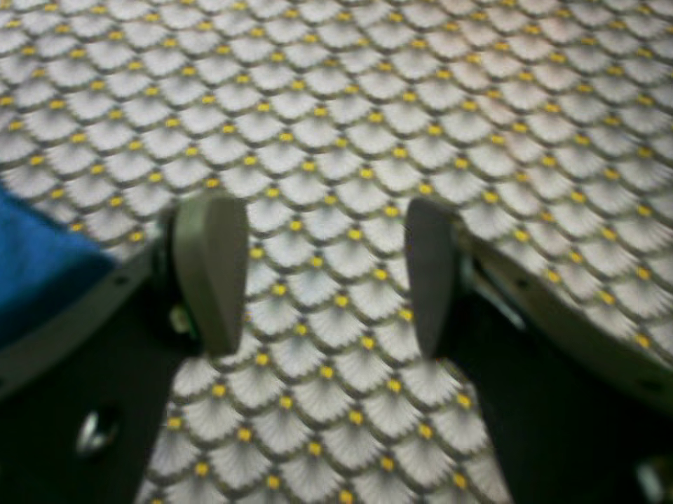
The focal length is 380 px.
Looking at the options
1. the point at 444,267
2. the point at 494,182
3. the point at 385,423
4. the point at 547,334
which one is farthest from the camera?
the point at 494,182

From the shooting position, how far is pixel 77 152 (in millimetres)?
240

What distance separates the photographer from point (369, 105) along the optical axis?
253 millimetres

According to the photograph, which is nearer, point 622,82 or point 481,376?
point 481,376

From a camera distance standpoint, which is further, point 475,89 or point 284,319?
point 475,89

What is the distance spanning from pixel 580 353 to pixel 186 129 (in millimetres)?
249

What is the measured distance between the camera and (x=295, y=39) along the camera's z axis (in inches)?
10.43

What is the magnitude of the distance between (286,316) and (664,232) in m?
0.230

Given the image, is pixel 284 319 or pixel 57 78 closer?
pixel 284 319

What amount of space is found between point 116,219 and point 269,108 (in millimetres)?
119

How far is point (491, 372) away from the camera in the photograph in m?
0.080

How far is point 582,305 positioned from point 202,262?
0.223 m

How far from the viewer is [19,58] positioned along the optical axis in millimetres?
257

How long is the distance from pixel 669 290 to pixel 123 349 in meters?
0.278

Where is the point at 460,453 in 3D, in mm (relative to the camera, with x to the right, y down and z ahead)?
(66, 108, 205)

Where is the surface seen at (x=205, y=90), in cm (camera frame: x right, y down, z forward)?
(-8.8, -10.8, 25.3)

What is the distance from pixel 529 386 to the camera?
0.069 m

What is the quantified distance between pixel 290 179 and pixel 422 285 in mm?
156

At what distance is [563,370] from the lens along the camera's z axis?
6.1 cm

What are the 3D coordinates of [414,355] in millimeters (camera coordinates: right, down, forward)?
(44, 58, 218)

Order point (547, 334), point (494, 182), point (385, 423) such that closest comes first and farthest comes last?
1. point (547, 334)
2. point (385, 423)
3. point (494, 182)

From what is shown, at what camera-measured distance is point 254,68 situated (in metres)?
0.259

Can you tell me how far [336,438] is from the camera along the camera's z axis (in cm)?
20.5
